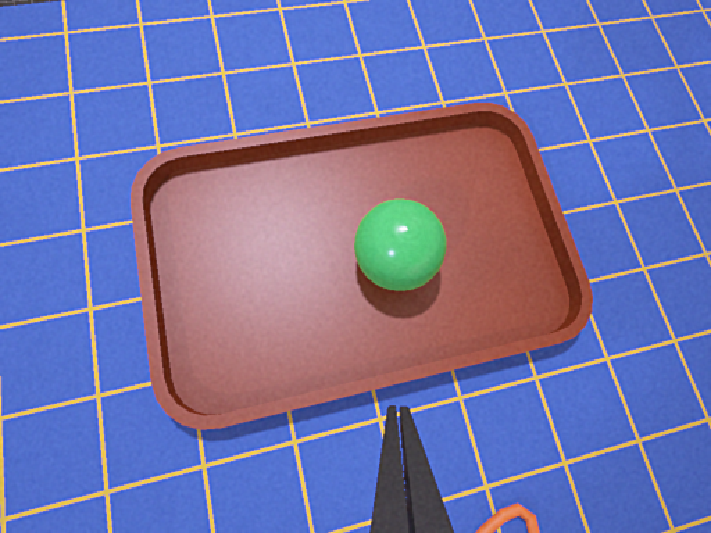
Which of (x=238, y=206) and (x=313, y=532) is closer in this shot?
(x=313, y=532)

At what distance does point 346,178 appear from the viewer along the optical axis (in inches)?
9.39

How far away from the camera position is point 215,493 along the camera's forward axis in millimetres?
193

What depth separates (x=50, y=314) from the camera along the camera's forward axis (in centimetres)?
20.7

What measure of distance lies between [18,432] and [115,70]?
190 millimetres

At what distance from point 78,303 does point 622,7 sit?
37.5cm

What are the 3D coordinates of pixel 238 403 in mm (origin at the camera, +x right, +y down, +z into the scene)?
(-53, 62, 201)

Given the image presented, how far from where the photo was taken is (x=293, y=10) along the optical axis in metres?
0.27

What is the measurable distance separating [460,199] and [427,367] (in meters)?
0.10

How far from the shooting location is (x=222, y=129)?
0.24 meters

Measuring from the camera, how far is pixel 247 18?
265mm

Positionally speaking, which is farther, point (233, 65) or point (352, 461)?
point (233, 65)

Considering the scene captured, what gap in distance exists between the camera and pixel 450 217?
23.8 cm

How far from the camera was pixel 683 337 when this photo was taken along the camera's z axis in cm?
23.5

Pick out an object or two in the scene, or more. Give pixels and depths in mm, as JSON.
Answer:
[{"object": "ball", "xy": [400, 244], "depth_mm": 186}, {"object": "tray", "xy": [296, 282], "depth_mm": 220}]

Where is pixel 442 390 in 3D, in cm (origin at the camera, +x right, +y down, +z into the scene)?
(4.2, 6.0, 21.5)

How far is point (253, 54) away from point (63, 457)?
22.7 cm

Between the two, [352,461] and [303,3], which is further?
[303,3]
